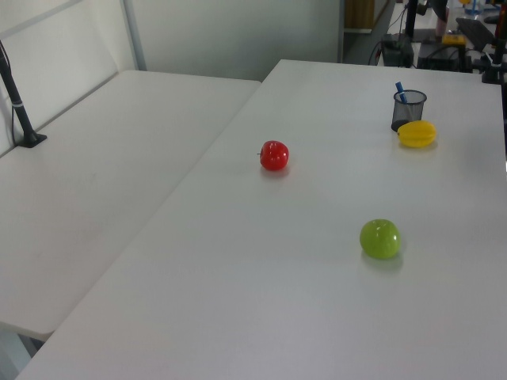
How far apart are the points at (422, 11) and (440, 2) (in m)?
0.094
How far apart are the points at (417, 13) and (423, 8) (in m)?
0.016
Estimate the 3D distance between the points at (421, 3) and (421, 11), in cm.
1.8
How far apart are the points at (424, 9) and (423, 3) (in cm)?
1.5
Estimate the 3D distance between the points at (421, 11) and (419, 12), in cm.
0.6
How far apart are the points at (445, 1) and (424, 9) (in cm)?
9.3
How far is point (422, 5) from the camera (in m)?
1.155
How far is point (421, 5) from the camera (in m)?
1.159
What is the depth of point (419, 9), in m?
1.168
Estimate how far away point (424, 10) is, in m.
1.164
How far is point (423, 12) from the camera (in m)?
1.167
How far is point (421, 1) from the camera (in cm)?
115.3
